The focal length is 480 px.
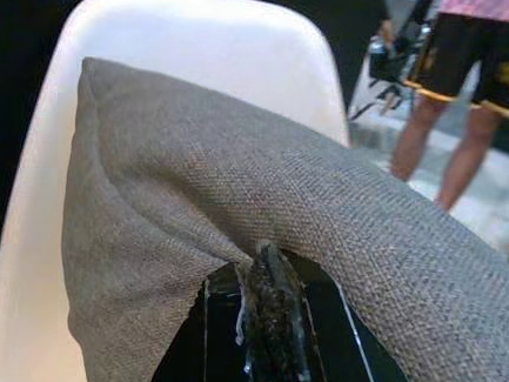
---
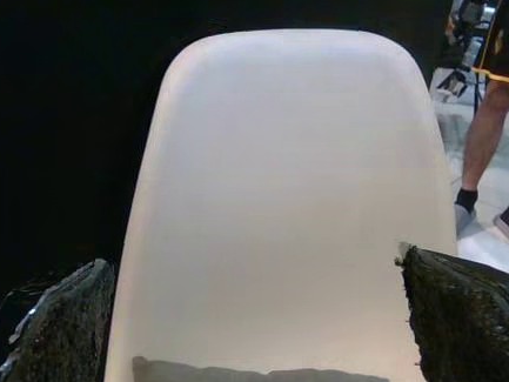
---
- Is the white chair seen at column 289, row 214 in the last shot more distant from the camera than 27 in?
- no
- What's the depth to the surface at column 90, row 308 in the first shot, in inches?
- It's about 5.7 in away.
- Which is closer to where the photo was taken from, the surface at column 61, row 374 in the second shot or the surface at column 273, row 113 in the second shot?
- The surface at column 61, row 374 in the second shot is in front.
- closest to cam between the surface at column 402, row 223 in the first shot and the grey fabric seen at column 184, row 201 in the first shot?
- It looks like the surface at column 402, row 223 in the first shot is nearer.
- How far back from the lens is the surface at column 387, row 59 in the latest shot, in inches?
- Maybe 18.8 in.
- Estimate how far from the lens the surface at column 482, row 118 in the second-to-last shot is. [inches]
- Estimated at 59.7 in.
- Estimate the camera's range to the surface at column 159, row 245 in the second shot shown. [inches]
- Maybe 18.1 in.
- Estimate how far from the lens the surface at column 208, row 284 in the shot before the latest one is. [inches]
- Looks like 3.4 in.
